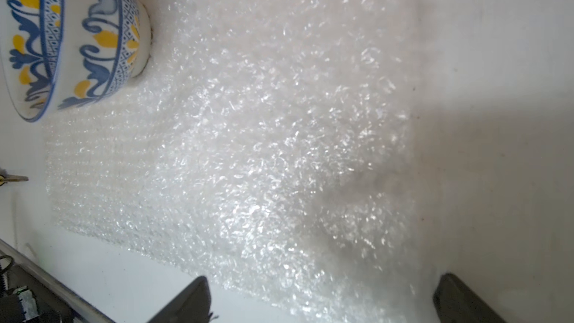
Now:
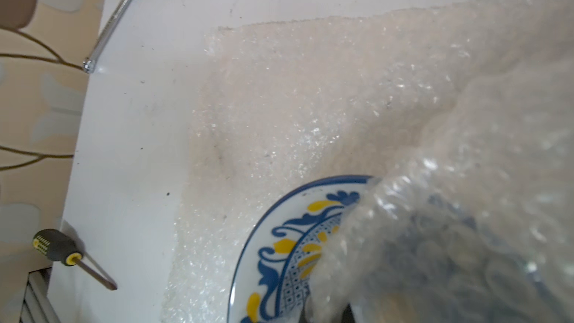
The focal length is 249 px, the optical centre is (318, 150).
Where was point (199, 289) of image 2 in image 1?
[60, 128]
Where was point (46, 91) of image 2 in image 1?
out of view
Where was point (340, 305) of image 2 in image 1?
moved
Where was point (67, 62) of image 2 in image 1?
out of view
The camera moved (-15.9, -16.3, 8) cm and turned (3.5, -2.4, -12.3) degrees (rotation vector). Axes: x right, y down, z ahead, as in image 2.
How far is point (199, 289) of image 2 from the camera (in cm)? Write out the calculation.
In image 1: (60, 128)
Lens distortion: small, but non-square pixels can throw off triangulation
Depth ≈ 19.4 cm
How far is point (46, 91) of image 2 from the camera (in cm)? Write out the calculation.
In image 1: out of view, so can't triangulate
Depth ≈ 40.1 cm
